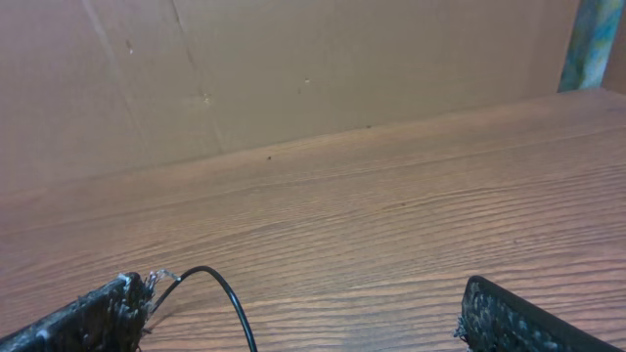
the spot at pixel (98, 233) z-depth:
18.7 in
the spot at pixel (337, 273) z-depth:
12.9 in
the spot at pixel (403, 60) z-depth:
22.4 in
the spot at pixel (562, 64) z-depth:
22.8 in
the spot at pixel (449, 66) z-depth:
22.7 in
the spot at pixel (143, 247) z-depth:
16.8 in
